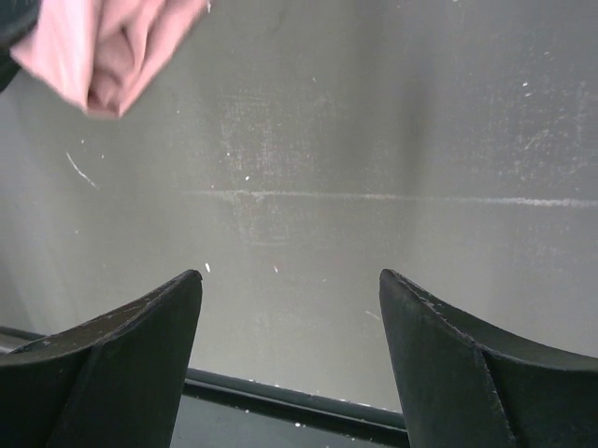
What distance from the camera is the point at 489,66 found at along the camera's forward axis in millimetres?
182

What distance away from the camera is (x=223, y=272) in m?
0.296

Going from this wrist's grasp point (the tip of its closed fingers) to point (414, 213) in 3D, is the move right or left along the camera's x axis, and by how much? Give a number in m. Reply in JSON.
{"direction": "right", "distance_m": 0.074}

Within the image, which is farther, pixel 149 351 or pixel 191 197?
pixel 191 197

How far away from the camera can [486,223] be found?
8.33 inches

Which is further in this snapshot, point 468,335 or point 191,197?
point 191,197

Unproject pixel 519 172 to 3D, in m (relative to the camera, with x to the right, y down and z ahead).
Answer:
(0.119, -0.030, 0.195)

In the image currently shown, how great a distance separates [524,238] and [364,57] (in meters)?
0.136

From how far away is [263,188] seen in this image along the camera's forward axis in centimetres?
25.3

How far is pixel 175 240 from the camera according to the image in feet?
0.989

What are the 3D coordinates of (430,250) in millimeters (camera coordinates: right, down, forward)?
(83, 15, 230)

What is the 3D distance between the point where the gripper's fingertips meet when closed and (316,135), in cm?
11.0

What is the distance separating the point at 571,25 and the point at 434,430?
7.27 inches

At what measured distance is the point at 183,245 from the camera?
30.0 cm

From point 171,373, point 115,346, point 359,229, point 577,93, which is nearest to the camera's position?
point 115,346

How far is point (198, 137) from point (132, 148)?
63 millimetres

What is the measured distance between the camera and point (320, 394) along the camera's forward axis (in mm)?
313

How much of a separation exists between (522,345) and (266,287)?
8.83 inches

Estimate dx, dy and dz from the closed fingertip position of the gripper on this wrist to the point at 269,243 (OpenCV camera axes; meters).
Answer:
(-0.018, -0.008, 0.121)

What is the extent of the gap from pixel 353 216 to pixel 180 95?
5.60 inches

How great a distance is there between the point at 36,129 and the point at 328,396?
336mm

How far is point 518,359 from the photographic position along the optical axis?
63mm

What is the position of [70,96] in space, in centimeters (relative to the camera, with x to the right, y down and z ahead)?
(-14.5, -8.3, 23.0)

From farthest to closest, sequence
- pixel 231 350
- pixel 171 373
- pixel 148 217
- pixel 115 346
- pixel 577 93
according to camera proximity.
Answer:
pixel 231 350
pixel 148 217
pixel 577 93
pixel 171 373
pixel 115 346

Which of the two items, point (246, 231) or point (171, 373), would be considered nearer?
point (171, 373)

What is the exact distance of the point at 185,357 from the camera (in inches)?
4.97

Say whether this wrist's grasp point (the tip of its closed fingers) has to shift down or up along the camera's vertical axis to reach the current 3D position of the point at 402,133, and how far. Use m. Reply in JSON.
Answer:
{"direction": "up", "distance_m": 0.073}
